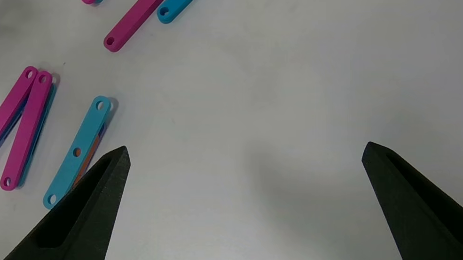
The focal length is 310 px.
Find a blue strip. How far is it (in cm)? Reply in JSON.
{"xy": [96, 117], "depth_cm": 29.2}
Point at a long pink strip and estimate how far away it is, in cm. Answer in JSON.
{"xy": [42, 86], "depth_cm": 31.6}
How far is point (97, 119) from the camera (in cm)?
29.1
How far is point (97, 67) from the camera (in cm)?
31.8
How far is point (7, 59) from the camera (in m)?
0.354
